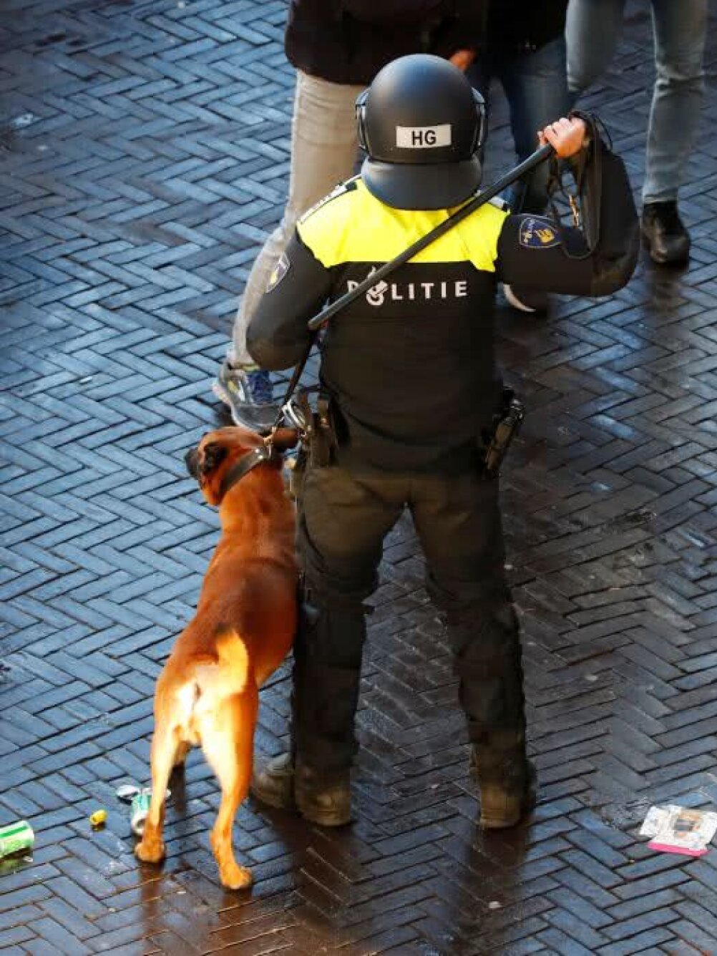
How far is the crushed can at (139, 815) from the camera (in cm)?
1339.1
